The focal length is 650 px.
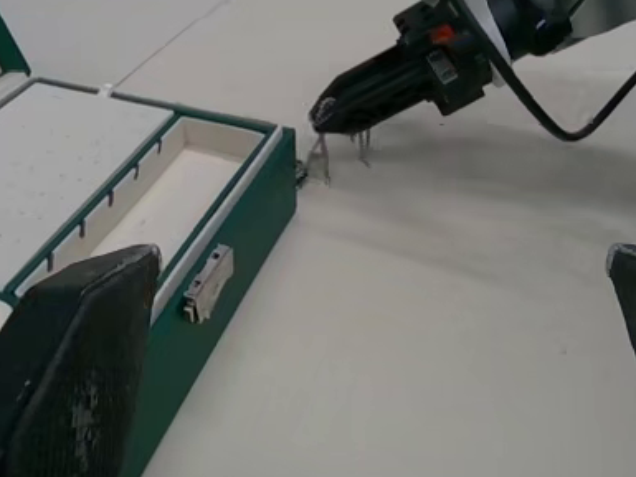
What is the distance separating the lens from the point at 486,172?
0.403 meters

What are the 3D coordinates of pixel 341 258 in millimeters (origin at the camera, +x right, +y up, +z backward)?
(13, -11, -353)

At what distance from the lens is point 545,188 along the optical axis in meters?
0.392

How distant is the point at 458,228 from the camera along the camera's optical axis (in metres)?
0.368

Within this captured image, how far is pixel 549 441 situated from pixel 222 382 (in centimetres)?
14.5

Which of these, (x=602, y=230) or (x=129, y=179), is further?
(x=602, y=230)

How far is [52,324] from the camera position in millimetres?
71

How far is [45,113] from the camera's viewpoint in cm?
34.8

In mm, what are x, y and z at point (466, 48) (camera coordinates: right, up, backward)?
(78, 99, -330)

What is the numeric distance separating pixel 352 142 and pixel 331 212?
7.0 cm

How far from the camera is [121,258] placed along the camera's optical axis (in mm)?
95

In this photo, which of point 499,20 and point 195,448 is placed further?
point 499,20

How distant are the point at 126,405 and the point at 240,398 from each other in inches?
8.35

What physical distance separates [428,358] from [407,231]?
8.6 cm

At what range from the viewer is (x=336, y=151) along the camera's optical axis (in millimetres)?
420

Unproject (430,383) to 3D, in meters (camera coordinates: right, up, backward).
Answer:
(0.051, -0.066, -0.296)

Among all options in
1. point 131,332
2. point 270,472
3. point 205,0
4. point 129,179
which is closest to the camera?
point 131,332

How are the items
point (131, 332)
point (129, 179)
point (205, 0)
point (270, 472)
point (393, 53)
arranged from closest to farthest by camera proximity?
point (131, 332), point (270, 472), point (129, 179), point (393, 53), point (205, 0)

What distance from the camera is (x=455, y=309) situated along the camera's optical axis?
32.6cm

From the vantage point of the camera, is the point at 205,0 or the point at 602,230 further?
the point at 205,0

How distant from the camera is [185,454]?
10.77 inches

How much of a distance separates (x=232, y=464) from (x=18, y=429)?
22.3 cm

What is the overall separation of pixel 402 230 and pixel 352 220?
0.029 meters
